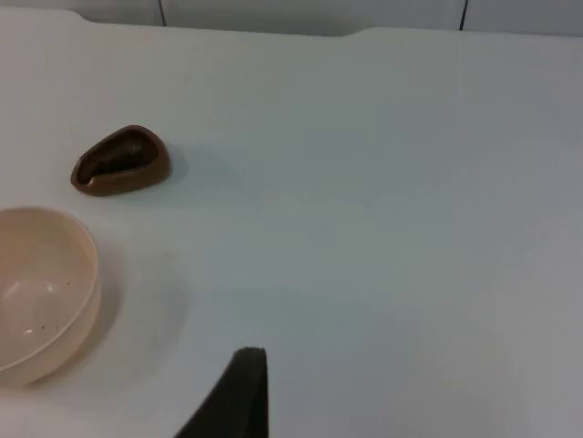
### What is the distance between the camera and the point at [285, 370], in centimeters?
41.7 cm.

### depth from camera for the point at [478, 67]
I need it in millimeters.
661 mm.

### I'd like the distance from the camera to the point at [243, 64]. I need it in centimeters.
68.2 cm.

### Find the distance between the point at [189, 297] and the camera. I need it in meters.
0.462 m.

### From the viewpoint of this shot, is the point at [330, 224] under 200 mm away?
No.

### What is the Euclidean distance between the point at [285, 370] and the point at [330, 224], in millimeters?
149 mm.

